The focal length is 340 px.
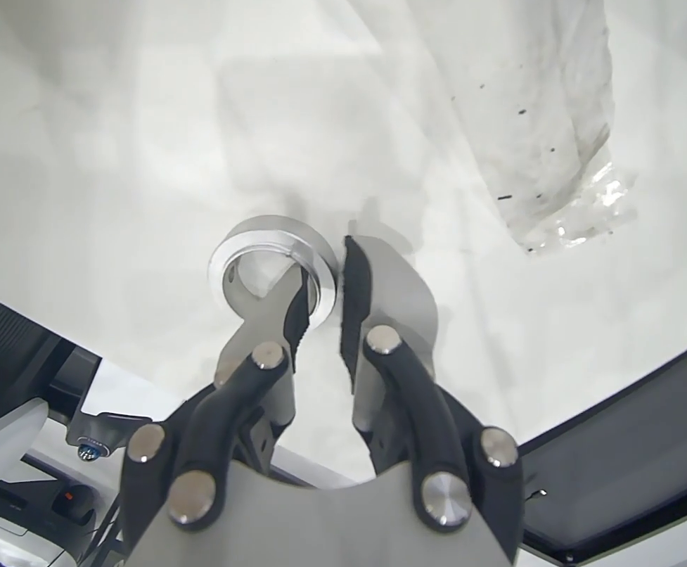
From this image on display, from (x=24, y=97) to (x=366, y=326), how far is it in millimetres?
140

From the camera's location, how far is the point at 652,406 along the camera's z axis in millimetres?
430

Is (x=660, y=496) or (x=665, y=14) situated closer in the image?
(x=665, y=14)

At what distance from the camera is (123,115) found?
0.105m

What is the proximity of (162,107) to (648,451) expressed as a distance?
704mm

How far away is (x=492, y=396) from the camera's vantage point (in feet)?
0.538

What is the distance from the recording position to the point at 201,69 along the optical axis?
96 millimetres

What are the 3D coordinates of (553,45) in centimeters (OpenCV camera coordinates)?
(5.7, -6.5, 8.5)

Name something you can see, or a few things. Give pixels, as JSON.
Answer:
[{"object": "clear plastic bag", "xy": [557, 117]}, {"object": "small silver metal ring", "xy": [261, 252]}]

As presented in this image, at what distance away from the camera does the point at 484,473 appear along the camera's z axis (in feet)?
0.219

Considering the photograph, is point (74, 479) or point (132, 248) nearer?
point (132, 248)

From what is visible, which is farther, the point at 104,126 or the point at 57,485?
the point at 57,485

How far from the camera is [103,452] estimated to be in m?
0.600

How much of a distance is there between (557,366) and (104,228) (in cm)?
20.4

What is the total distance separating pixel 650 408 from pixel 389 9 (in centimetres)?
57.7

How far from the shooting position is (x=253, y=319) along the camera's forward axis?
0.331ft

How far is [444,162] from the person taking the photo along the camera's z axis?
10.6 cm

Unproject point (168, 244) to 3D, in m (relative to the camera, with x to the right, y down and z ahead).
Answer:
(-0.072, -0.016, 0.132)
